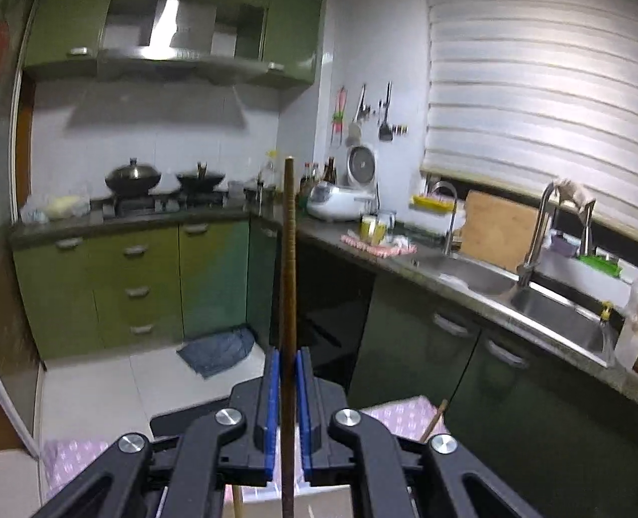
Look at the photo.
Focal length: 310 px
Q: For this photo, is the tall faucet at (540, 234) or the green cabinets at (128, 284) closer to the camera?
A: The tall faucet is nearer the lens.
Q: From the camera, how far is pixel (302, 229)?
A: Close to 130.1 centimeters.
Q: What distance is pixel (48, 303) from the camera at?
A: 105.8 centimeters or so.
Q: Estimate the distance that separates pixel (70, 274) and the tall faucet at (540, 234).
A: Roughly 198.4 centimeters.
